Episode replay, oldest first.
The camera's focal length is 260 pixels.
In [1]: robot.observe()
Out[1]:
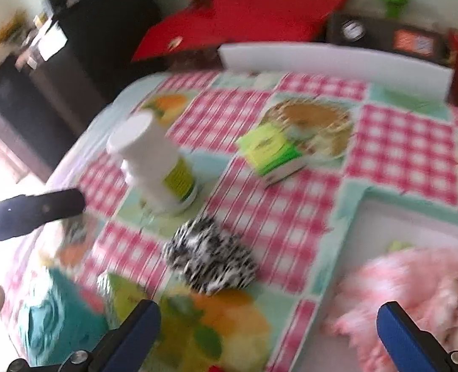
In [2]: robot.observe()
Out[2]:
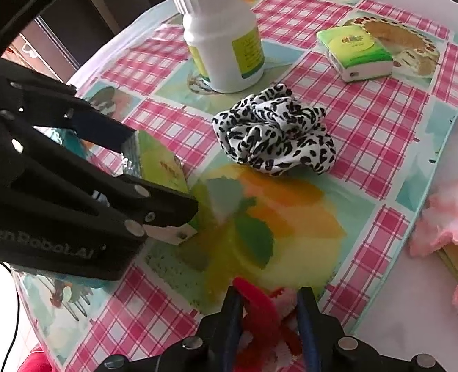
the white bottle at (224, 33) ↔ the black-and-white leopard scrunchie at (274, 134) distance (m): 0.091
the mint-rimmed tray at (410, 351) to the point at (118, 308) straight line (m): 0.186
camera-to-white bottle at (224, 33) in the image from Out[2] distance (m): 0.165
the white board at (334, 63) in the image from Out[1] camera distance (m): 0.351
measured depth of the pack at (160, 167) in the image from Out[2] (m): 0.149
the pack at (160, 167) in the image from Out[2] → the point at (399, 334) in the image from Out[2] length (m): 0.162
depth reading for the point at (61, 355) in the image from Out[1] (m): 0.127
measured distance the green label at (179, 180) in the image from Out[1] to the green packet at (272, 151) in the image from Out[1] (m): 0.091
